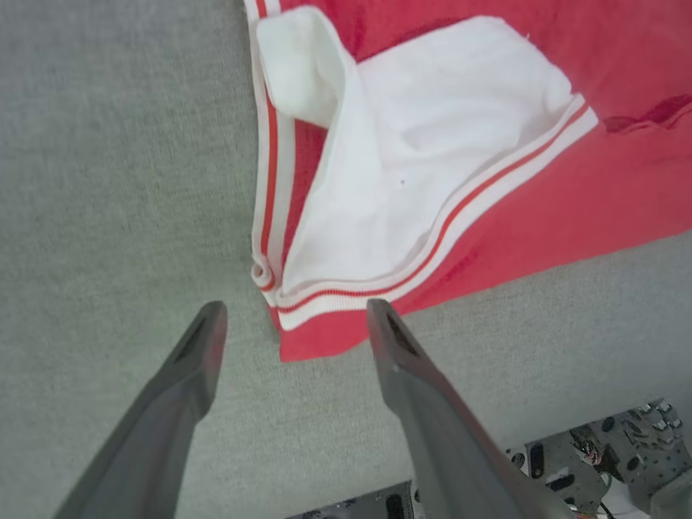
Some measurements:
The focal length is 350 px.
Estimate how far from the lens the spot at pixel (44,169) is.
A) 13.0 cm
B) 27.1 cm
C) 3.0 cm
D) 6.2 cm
A
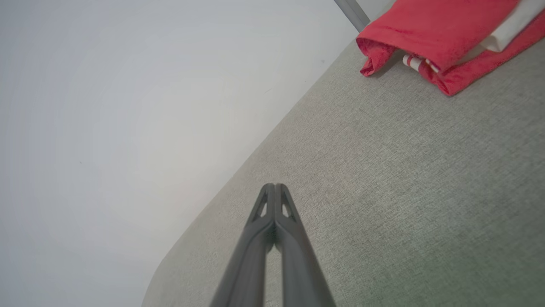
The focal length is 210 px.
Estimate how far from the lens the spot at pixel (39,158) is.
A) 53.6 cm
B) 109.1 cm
A
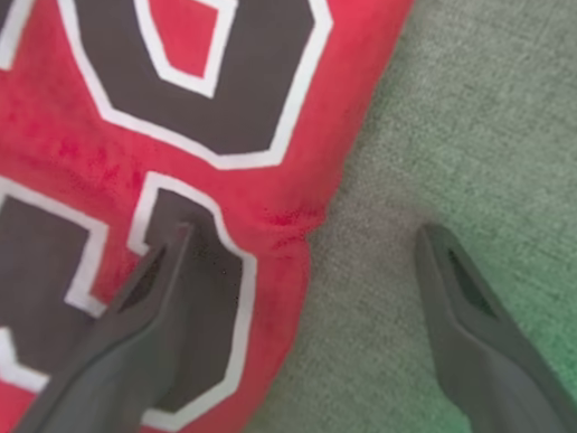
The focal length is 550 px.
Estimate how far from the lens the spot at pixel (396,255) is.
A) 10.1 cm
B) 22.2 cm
A
